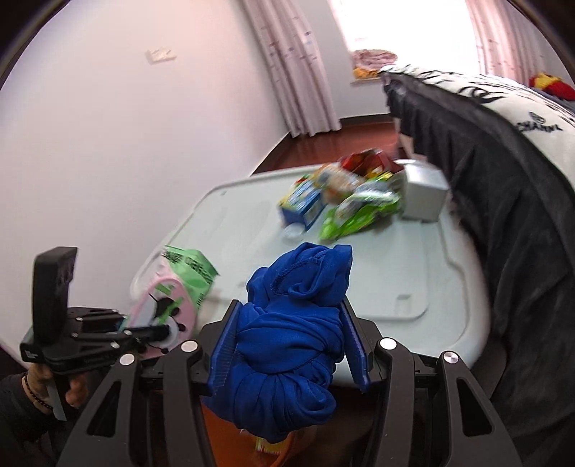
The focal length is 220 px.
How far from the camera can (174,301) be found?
208mm

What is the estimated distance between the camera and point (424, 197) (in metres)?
0.261

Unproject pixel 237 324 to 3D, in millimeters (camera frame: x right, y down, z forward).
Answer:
(-26, 38, 103)

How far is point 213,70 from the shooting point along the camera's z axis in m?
0.912

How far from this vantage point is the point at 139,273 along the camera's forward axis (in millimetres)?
431

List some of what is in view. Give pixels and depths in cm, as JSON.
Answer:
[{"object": "bunched blue cloth", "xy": [291, 334], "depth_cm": 9.1}]

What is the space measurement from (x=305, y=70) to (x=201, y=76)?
1.022 metres

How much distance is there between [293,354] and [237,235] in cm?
35.4

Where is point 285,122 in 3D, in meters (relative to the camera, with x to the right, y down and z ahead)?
(-0.043, -1.168, 1.819)

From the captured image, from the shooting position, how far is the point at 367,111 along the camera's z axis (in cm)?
167.9

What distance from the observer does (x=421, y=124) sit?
418 millimetres

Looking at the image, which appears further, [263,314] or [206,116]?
[206,116]

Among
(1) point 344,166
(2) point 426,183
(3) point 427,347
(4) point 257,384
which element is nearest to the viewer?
(4) point 257,384

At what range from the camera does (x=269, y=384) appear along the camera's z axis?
0.275ft

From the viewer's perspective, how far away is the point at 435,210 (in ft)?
0.880

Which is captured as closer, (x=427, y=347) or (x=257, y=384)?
(x=257, y=384)

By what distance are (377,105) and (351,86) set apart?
30.0 centimetres

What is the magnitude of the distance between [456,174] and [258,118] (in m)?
1.515
